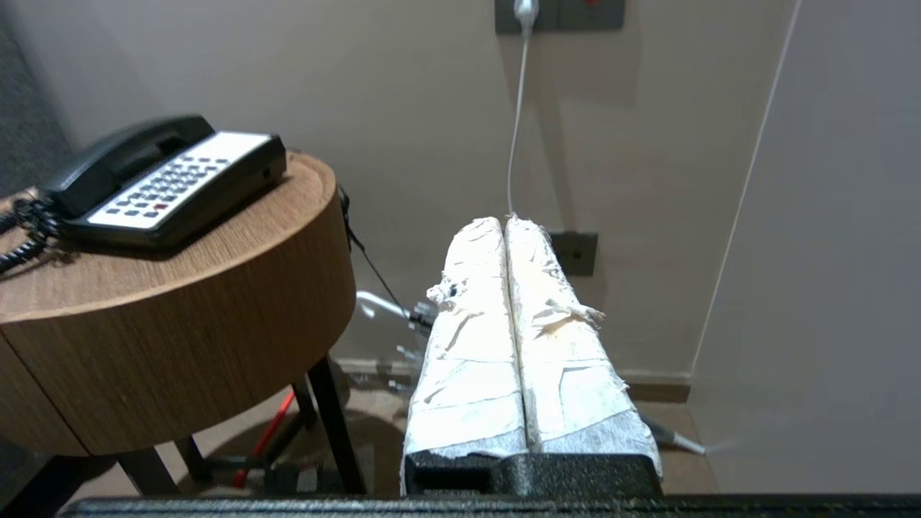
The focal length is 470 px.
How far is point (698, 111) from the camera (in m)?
0.68
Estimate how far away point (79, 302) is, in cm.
36.3
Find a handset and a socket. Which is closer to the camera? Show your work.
Handset: pixel (97, 173), depth ≈ 44.4 cm
Socket: pixel (573, 245), depth ≈ 80.8 cm
Compare the depths: 44.4 < 80.8
Closer to the camera: handset
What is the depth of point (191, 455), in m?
0.84
